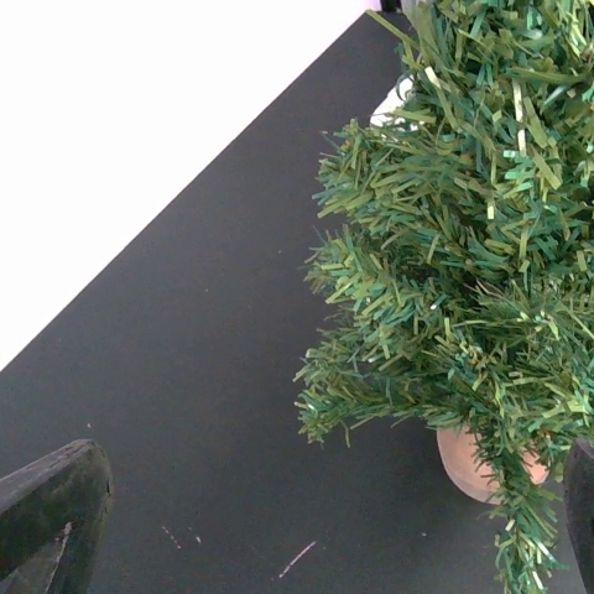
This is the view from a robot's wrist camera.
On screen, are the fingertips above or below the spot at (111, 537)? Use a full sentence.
In the photo, the fingertips are above the spot at (111, 537).
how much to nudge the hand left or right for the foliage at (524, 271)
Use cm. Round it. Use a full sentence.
Lining my fingers up with the foliage at (524, 271) takes a sideways move of 6 cm right.
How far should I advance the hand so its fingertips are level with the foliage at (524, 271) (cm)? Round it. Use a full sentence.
The approach depth from the fingertips to the foliage at (524, 271) is about 9 cm.
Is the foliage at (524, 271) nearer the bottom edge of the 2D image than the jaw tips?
No.
